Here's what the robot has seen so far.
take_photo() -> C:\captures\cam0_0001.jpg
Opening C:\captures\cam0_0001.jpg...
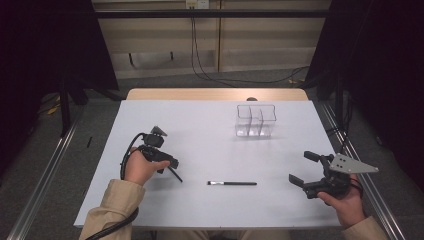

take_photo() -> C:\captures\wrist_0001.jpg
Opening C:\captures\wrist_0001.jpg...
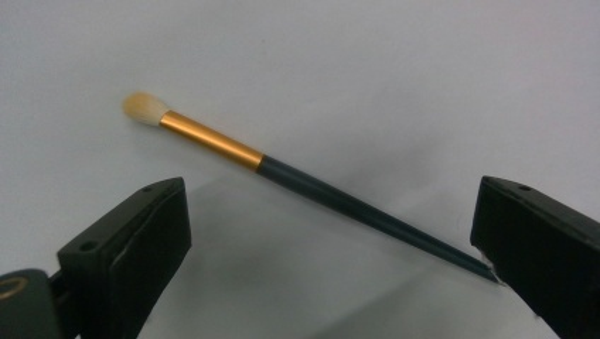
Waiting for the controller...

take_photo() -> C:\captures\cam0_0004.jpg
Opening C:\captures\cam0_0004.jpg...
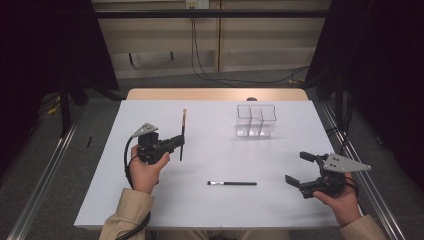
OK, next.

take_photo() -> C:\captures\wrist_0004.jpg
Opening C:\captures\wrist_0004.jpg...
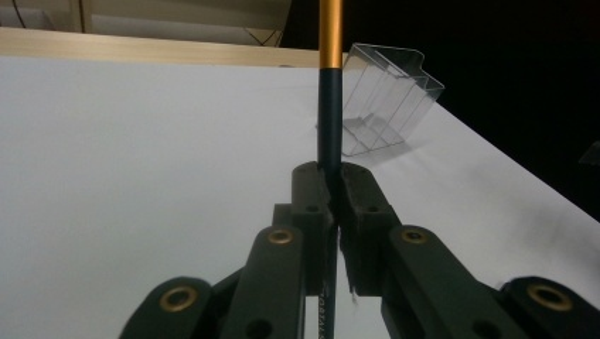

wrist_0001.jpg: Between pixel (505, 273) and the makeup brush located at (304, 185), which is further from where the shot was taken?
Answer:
makeup brush located at (304, 185)
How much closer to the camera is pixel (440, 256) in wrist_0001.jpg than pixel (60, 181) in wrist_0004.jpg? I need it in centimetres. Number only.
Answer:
7.1
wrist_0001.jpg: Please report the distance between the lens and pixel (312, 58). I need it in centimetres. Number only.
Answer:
11.8
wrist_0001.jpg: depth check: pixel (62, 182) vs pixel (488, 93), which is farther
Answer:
pixel (488, 93)
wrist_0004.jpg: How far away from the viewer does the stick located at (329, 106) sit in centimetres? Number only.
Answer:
8.7
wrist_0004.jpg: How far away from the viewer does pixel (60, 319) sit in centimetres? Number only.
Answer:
14.4
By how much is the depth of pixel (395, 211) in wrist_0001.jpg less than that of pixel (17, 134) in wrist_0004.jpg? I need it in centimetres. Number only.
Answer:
8.4
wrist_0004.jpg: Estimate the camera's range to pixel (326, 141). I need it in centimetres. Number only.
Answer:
8.8
